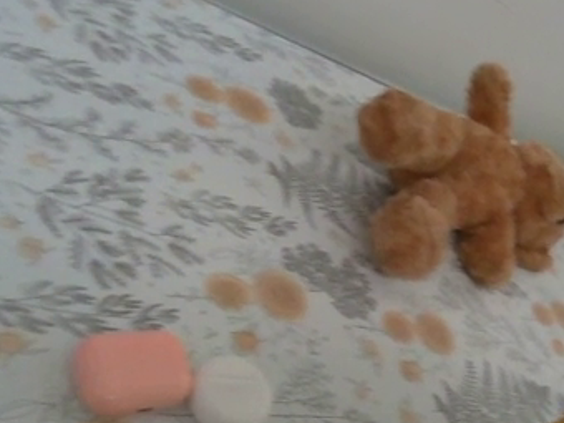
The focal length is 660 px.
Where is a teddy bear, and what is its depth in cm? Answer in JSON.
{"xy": [486, 188], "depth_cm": 60.7}
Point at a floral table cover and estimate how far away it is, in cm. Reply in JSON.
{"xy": [92, 153], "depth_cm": 42.9}
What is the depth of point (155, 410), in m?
0.36
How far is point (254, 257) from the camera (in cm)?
46.8
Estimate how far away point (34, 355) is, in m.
0.33
